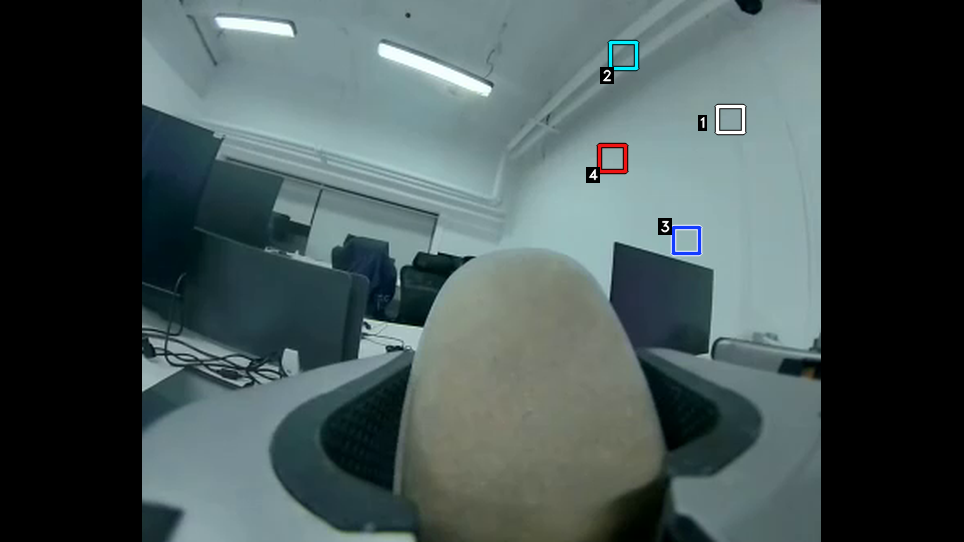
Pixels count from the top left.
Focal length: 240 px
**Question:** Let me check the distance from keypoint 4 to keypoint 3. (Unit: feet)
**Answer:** 3.3

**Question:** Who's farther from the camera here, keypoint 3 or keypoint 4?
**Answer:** keypoint 4

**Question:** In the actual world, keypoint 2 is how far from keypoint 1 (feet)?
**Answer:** 3.2

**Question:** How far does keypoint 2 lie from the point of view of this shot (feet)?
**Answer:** 4.0

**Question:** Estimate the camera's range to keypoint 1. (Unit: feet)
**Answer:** 2.5

